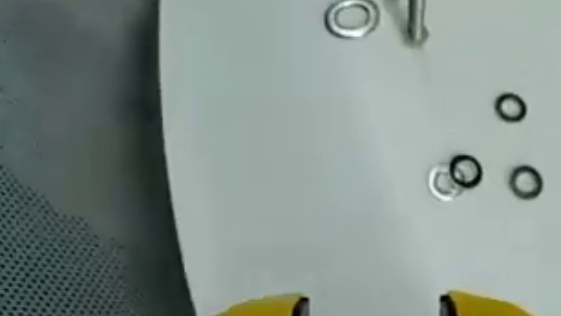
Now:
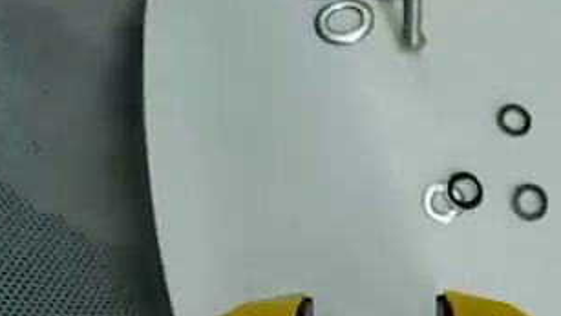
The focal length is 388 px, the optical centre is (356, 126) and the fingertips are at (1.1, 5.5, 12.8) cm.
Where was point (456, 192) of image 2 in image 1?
[457, 173]
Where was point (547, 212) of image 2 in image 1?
[542, 192]
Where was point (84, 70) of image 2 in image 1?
[96, 68]
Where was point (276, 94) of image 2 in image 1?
[288, 85]
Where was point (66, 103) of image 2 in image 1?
[82, 99]
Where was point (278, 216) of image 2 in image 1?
[289, 203]
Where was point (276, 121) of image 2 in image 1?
[288, 111]
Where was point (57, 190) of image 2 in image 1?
[70, 190]
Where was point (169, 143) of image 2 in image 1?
[183, 144]
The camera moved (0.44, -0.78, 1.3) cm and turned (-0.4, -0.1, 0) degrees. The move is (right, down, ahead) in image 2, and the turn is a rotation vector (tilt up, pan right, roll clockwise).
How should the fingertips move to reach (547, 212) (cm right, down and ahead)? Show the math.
Match in image 1: (542, 192)
Lens distortion: too large to triangulate
Depth ≈ 16.7 cm
Right of the camera ≈ 9.2 cm
Down from the camera ≈ 4.1 cm
From the fingertips = (right, down, depth) - fingertips = (9.2, 4.1, 16.7) - (1.1, 5.5, 12.8) = (8.1, -1.4, 3.9) cm
Between the fingers? no
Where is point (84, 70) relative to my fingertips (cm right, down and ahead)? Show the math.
Match in image 1: (96, 68)
Lens distortion: too large to triangulate
Depth ≈ 22.0 cm
Right of the camera ≈ -19.0 cm
Down from the camera ≈ -4.0 cm
From the fingertips = (right, down, depth) - fingertips = (-19.0, -4.0, 22.0) - (1.1, 5.5, 12.8) = (-20.1, -9.5, 9.2) cm
Between the fingers? no
